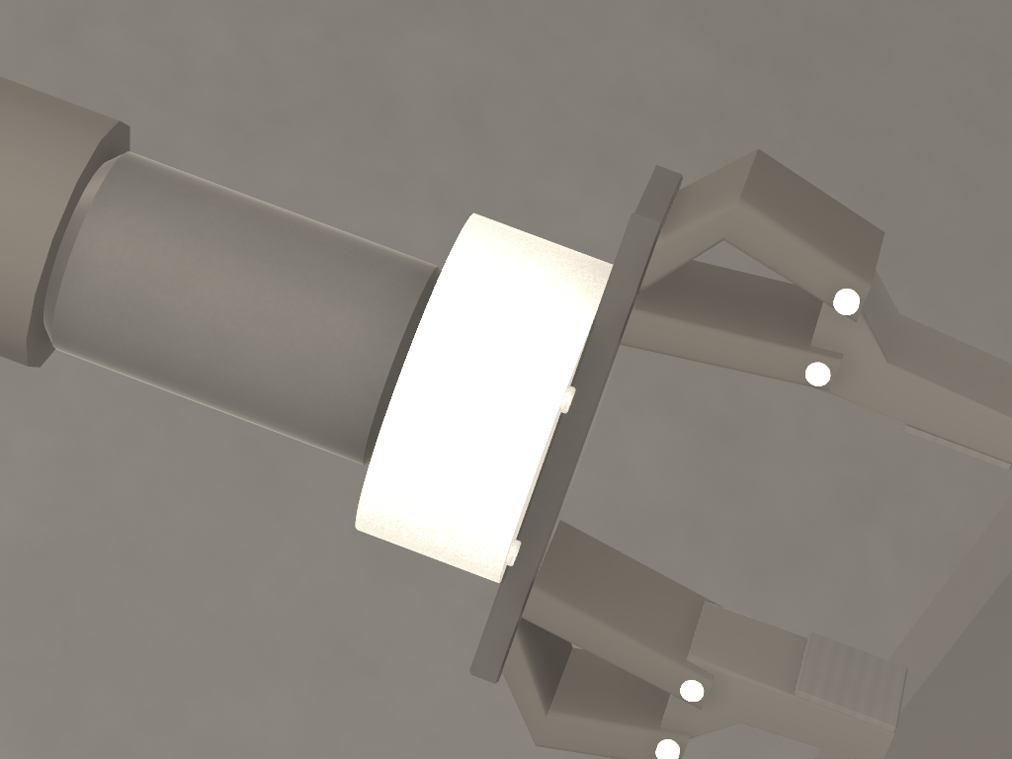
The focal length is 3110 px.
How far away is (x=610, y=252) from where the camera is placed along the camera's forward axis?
2035 millimetres

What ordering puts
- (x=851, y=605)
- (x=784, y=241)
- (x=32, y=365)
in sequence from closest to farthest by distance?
(x=784, y=241)
(x=32, y=365)
(x=851, y=605)

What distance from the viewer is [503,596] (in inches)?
23.29

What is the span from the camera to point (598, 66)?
2.122m

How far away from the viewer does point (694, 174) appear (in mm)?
2091

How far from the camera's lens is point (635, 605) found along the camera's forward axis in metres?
0.598

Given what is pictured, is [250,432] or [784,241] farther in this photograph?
[250,432]

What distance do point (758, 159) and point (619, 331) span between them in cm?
4.0

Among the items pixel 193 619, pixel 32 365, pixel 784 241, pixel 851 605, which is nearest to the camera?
pixel 784 241

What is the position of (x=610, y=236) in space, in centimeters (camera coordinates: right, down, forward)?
(6.9, -9.4, 204.3)

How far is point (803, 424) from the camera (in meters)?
1.998

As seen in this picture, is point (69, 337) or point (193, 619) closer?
point (69, 337)

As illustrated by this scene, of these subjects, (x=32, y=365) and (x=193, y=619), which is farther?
(x=193, y=619)

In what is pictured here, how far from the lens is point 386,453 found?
0.561 m

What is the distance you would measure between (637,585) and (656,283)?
0.067 meters

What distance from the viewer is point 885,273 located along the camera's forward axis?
6.845 ft

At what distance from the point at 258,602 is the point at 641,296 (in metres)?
1.279

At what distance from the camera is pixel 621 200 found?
6.766ft

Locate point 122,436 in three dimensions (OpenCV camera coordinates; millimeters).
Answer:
(-230, 34, 1862)

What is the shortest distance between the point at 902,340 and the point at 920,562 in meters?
1.415

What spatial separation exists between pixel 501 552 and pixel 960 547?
56.69 inches

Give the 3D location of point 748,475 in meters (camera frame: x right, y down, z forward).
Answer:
(0.153, 0.061, 1.965)
